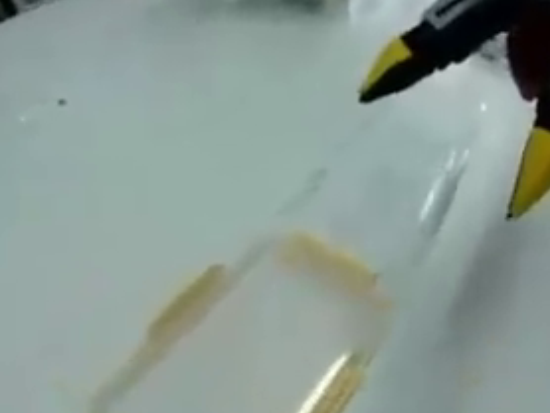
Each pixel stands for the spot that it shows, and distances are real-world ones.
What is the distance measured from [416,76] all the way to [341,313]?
159 mm

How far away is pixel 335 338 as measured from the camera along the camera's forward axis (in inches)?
9.62

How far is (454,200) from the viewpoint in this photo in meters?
0.350

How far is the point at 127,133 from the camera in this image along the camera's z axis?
0.401 m

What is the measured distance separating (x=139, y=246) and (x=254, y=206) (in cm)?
9.3

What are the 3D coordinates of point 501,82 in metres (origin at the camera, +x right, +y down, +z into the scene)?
(0.365, -0.204, 0.581)

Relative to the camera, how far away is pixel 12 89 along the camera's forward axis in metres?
0.497

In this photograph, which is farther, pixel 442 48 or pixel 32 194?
pixel 32 194

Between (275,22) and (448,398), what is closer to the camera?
(448,398)

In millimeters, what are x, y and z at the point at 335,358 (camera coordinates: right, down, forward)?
(37, 88, 234)

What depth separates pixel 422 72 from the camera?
249 millimetres

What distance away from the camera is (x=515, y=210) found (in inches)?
7.39

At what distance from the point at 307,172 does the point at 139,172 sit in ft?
0.480

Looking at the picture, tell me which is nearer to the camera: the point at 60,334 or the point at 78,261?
the point at 60,334

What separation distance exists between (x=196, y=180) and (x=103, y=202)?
80mm

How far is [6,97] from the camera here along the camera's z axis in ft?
1.572

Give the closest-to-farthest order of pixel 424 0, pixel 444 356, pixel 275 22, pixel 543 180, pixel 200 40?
pixel 543 180, pixel 444 356, pixel 200 40, pixel 275 22, pixel 424 0

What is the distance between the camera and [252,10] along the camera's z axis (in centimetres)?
73.7

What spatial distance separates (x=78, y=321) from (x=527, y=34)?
0.341 meters

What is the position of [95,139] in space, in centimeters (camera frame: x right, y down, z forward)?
(-17.8, -7.1, 39.4)

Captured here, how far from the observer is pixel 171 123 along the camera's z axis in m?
0.417

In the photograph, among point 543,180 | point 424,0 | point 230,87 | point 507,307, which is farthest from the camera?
point 424,0

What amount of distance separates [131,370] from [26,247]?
0.468 feet
